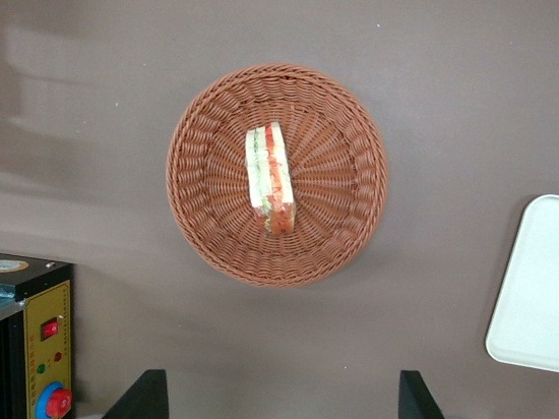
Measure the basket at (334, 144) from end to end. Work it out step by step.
Actual size ≈ 29.2 cm
Opposite edges: (276, 64), (276, 286)
Size in pixels = 286 - 64 = 222 px
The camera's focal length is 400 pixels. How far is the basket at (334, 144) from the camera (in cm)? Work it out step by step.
Distance from the camera = focal length × actual size / size in pixels = 400 × 29.2 / 222 = 52.6 cm
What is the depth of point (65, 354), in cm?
61.8
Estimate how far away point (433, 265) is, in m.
0.595
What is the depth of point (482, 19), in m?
0.519
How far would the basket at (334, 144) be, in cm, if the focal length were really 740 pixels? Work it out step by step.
Distance from the camera = focal length × actual size / size in pixels = 740 × 29.2 / 222 = 97.3 cm
